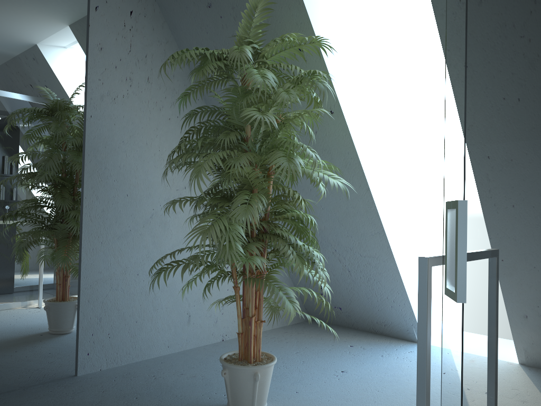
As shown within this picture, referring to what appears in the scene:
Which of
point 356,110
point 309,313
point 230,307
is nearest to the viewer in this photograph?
point 356,110

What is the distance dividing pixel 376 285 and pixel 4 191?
2.57 meters

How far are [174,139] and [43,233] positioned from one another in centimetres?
107

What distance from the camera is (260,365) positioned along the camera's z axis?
2.21 metres

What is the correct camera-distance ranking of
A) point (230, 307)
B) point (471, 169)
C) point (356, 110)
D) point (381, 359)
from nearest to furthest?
1. point (471, 169)
2. point (356, 110)
3. point (381, 359)
4. point (230, 307)

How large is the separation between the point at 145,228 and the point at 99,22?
51.4 inches

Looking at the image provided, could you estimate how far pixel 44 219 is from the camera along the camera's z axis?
263cm

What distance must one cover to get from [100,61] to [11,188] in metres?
0.93

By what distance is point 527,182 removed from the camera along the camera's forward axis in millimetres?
710

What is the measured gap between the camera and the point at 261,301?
231cm

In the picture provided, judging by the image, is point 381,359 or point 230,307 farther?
point 230,307

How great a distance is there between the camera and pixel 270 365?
224 centimetres

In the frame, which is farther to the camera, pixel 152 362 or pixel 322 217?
pixel 322 217

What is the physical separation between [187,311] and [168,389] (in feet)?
2.63

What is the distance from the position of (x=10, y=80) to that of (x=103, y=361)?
171cm

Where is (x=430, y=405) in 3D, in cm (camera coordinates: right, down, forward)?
(84, 106, 244)

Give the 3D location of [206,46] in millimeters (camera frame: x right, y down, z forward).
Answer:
(-425, -1043, 3131)

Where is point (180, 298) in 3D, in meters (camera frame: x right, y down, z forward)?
(-0.63, 0.68, 3.30)

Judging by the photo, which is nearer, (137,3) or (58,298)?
(58,298)

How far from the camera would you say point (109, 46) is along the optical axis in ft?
9.54

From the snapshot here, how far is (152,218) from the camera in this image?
3.13 m

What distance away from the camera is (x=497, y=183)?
71 cm

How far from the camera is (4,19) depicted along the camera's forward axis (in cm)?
248
